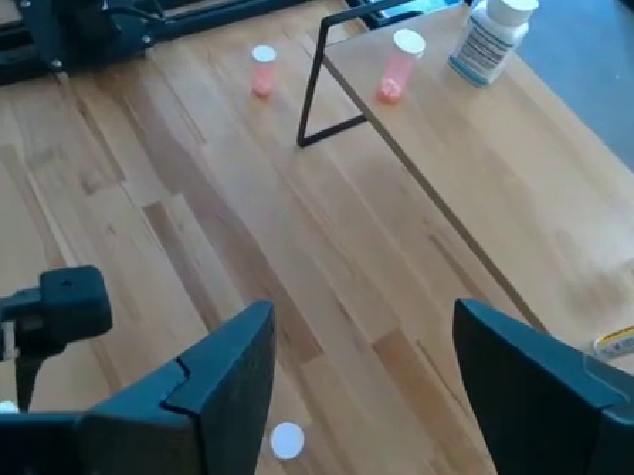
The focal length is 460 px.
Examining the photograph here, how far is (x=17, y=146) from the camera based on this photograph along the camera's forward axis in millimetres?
505

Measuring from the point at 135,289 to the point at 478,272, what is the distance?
0.374m

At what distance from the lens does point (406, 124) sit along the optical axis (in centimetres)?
41.1

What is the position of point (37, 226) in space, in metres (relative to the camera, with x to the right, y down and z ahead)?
(-0.283, -0.011, 0.469)

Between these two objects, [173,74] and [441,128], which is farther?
[173,74]

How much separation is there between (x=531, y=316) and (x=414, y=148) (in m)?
0.169

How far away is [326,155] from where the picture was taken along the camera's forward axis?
56.8 cm

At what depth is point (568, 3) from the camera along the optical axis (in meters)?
2.306

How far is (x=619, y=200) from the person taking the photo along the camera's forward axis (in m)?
0.413

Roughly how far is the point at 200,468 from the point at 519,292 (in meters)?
0.339

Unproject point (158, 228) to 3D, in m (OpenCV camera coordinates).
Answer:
(-0.167, -0.009, 0.488)

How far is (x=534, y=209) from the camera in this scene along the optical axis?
39.1cm

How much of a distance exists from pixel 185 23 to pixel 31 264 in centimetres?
36.4

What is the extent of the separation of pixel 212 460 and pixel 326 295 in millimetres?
424

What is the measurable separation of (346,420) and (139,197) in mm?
316

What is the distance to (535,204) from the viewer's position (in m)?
0.394

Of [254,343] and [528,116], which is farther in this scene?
[528,116]

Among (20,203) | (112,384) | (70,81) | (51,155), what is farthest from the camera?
(70,81)

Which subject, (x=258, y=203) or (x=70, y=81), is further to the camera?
(x=70, y=81)

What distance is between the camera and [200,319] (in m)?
0.452

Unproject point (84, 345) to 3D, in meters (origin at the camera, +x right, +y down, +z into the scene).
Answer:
(-0.214, 0.099, 0.425)

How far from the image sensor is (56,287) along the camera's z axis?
0.281 metres

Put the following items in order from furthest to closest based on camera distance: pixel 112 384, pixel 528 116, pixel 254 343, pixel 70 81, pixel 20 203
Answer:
1. pixel 70 81
2. pixel 20 203
3. pixel 528 116
4. pixel 112 384
5. pixel 254 343
